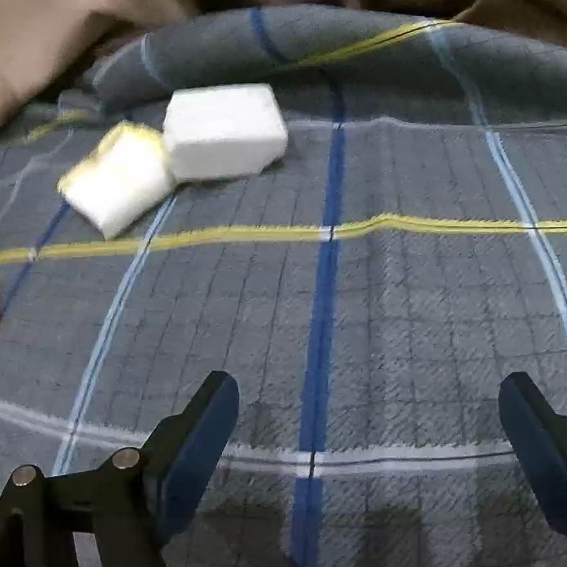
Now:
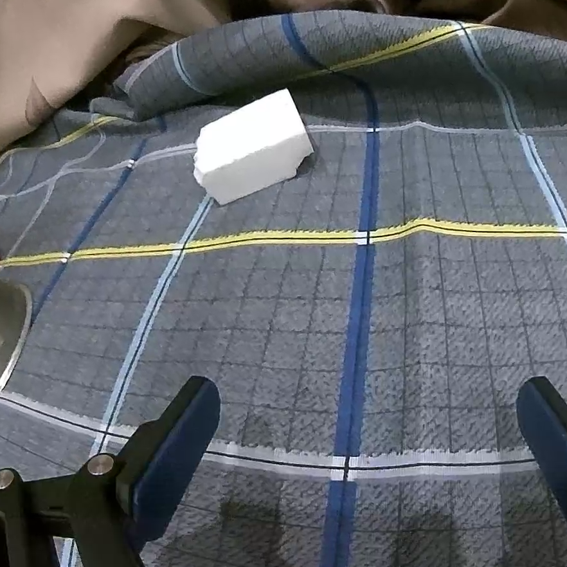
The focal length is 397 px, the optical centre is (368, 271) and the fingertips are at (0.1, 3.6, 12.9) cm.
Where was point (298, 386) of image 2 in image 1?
[262, 381]
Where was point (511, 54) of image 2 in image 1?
[479, 51]
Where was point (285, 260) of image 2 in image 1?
[249, 255]
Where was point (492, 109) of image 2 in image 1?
[460, 105]
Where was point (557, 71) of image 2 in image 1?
[524, 68]
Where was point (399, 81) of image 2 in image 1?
[367, 77]
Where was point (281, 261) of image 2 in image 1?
[246, 256]
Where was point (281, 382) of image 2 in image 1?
[246, 377]
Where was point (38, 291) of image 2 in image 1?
[5, 289]
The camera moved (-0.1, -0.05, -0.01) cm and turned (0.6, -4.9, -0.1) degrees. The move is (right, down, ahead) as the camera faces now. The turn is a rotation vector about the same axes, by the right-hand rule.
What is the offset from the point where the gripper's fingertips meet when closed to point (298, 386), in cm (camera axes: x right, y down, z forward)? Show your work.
In image 1: (262, 381)
Lens distortion: small
Corrected for the turn = (262, 381) rotated by (-0.6, 4.9, 0.1) degrees = (297, 383)
Disparity in y = 383 - 386 = -3 px, too small to triangulate
Depth by eye ≈ 14.2 cm
Right of the camera ≈ -2.6 cm
Down from the camera ≈ 4.3 cm
From the fingertips = (right, down, depth) - fingertips = (-2.6, 4.3, 14.2) - (0.1, 3.6, 12.9) = (-2.7, 0.7, 1.3) cm
Would the fingertips close on that exact spot? maybe
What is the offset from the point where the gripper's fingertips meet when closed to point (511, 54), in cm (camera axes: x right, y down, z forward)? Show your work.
In image 1: (479, 51)
Lens distortion: too large to triangulate
Depth by eye ≈ 21.1 cm
Right of the camera ≈ 9.0 cm
Down from the camera ≈ -13.7 cm
From the fingertips = (right, down, depth) - fingertips = (9.0, -13.7, 21.1) - (0.1, 3.6, 12.9) = (8.9, -17.3, 8.2) cm
Would the fingertips close on that exact spot? no
